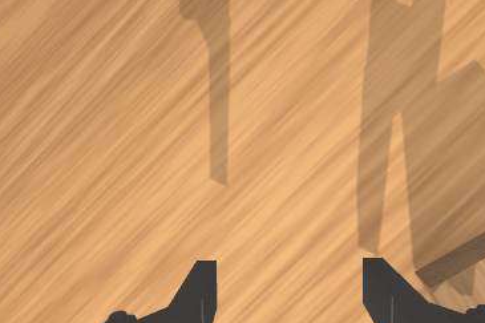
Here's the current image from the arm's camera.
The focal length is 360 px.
Horizontal alignment with pixel 239,8 requires moving which way, left or right?
Answer:
left
Teleop check — nudging the hand 80 millimetres forward, would it still be short of pixel 239,8?
Answer:
no
Looking through the gripper camera, what's the vertical distance between the gripper's aim line and pixel 239,8?
Answer:
130 millimetres up
